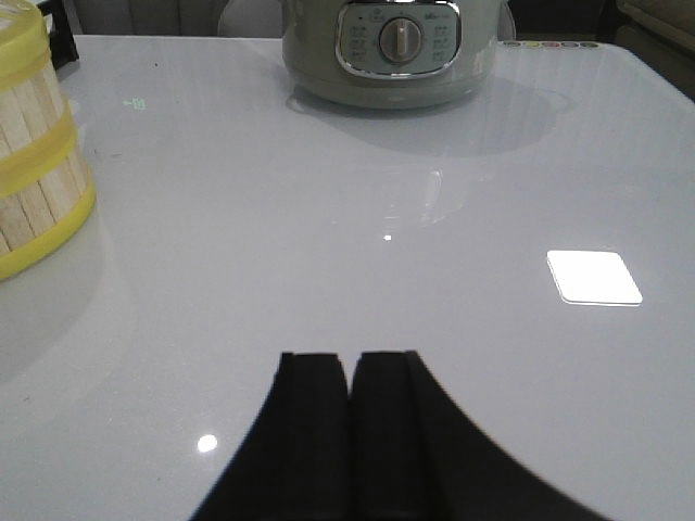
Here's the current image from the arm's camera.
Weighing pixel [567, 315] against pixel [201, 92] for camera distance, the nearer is pixel [567, 315].
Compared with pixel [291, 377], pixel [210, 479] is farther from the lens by 144 millimetres.
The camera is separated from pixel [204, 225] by 416 millimetres.
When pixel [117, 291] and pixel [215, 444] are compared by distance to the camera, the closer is pixel [215, 444].
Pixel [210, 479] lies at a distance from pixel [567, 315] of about 229 millimetres.
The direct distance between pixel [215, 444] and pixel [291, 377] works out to 182 millimetres.
